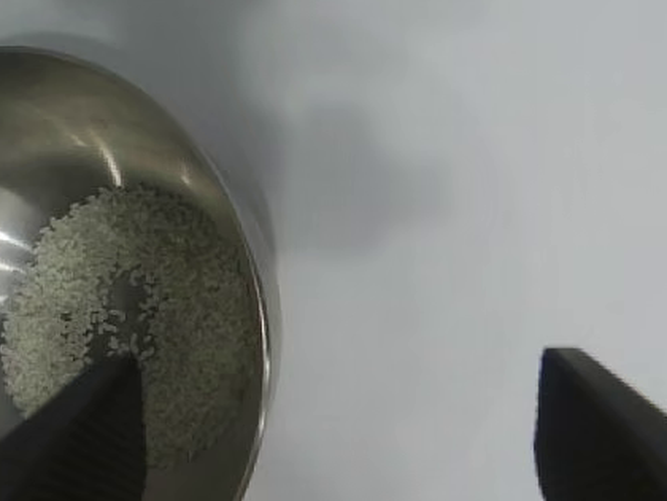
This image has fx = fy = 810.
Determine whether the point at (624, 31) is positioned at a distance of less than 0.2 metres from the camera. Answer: No.
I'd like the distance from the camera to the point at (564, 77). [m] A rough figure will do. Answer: Somewhere near 0.33 metres.
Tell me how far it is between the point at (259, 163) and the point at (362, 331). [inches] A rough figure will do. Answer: Around 3 inches, point to point.
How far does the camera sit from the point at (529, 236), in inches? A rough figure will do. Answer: It's roughly 13 inches from the lens.
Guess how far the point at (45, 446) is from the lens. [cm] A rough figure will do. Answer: About 9 centimetres from the camera.
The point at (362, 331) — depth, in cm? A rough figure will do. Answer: 34 centimetres.
